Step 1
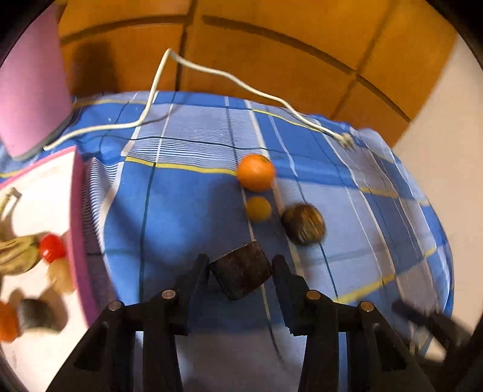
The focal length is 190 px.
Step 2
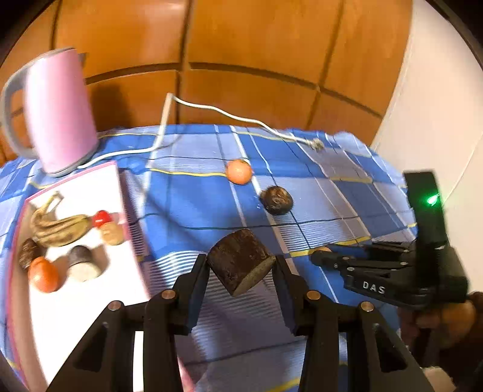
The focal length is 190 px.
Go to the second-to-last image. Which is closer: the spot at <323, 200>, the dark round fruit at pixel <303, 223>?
the dark round fruit at pixel <303, 223>
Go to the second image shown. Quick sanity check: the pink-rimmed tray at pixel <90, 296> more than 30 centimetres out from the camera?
no
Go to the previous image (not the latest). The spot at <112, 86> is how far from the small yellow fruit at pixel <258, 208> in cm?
37.7 centimetres
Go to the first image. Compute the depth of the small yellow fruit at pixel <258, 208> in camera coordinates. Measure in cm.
16.4 centimetres
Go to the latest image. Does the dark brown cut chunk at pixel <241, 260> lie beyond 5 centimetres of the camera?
yes
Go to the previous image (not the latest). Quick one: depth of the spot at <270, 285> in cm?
14.2 centimetres
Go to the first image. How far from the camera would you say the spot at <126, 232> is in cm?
11.7 centimetres
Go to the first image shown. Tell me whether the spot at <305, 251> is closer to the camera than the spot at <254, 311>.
no
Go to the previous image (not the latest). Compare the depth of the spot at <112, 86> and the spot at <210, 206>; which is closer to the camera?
the spot at <210, 206>
